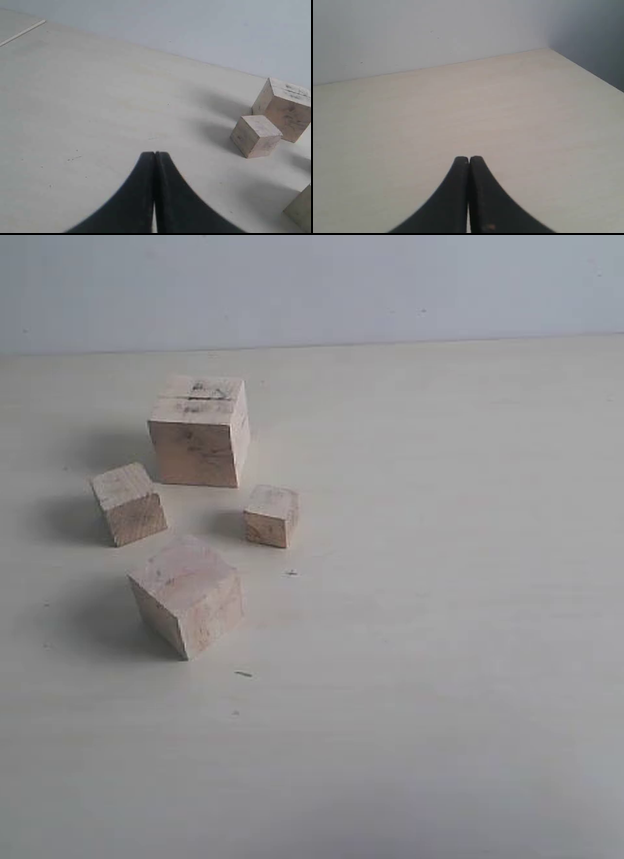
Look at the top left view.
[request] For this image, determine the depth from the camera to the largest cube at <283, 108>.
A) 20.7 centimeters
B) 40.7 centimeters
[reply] B) 40.7 centimeters
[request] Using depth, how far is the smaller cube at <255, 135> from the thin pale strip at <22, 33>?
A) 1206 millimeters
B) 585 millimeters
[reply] B) 585 millimeters
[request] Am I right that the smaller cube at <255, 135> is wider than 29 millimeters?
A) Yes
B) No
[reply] A) Yes
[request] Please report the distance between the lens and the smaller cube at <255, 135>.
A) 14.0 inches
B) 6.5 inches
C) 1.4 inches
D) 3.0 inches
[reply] A) 14.0 inches
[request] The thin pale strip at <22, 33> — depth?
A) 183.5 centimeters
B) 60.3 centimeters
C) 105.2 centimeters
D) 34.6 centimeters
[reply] B) 60.3 centimeters
